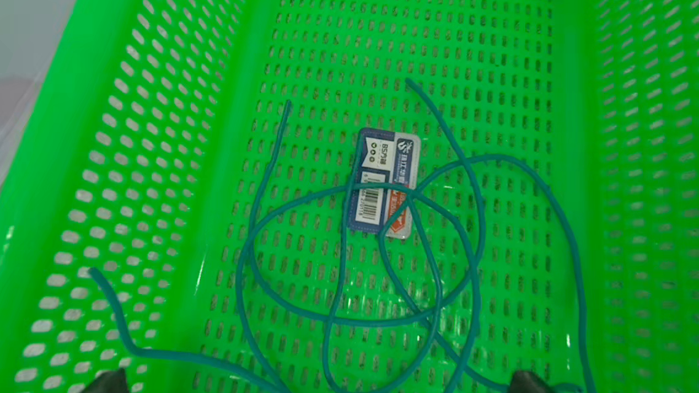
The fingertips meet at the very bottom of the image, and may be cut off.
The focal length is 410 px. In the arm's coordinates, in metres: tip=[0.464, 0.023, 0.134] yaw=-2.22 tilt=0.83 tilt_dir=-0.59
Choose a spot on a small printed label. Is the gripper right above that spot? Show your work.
Small printed label: pixel (392, 150)
Where the gripper would land: (336, 351)
Gap right in the image: about 0.032 m
Gap up in the image: about 0.096 m
Image right, in the arm's axes = (cos(yaw), sin(yaw)) = (cos(-2.22), sin(-2.22)) = (-0.605, -0.797)
Image up, in the arm's axes = (-sin(yaw), cos(yaw)) = (0.797, -0.605)
Move = gap right * image right + gap up * image up = 0.032 * (-0.605, -0.797) + 0.096 * (0.797, -0.605) = (0.057, -0.084) m
Goal = tip + move = (0.464, 0.023) + (0.057, -0.084) = (0.521, -0.061) m
Length of the move = sqrt(0.057^2 + (-0.084)^2) = 0.102 m
Lined up (within 0.02 m)? 0.102 >= 0.02, so no
